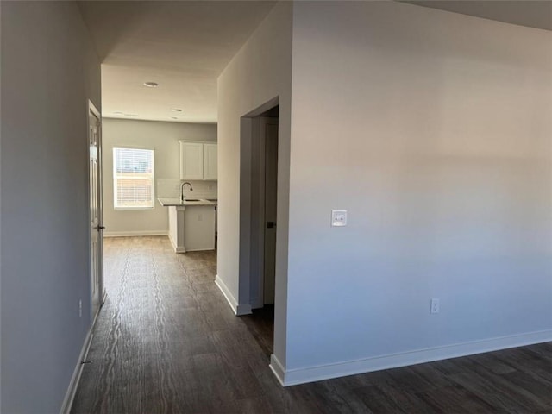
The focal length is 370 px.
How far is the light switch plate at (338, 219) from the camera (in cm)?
259.0
